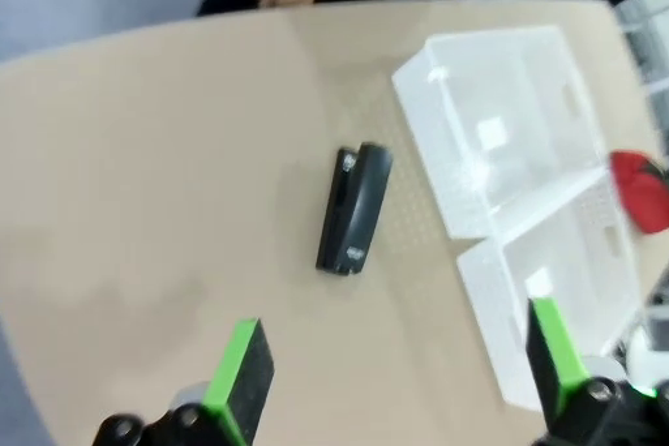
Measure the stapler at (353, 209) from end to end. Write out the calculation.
Real size ≈ 11.7 cm
Edges: (341, 274), (367, 142)
Size in the image = sqrt((367 - 341)^2 + (274 - 142)^2) = 135 px
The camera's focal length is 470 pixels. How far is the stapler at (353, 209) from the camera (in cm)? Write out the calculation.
Depth = focal length * real size / size in the image = 470 * 11.7 / 135 = 40.7 cm
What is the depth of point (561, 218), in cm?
63.9
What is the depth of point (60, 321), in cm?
29.2
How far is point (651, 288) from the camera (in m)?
0.793
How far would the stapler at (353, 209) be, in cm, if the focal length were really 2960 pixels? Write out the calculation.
Depth = focal length * real size / size in the image = 2960 * 11.7 / 135 = 256.5 cm
